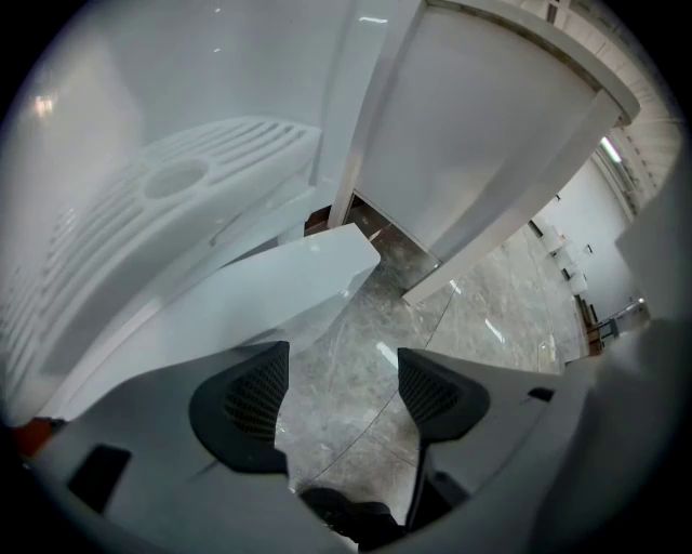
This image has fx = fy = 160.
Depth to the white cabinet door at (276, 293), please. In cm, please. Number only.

8.1

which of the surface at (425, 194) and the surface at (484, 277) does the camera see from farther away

surface at (484, 277)

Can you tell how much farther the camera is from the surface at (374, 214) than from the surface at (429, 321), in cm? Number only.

21.8

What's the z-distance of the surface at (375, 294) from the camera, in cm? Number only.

55.3

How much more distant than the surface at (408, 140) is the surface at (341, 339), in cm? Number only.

14.0

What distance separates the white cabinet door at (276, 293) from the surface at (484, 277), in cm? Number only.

112.5

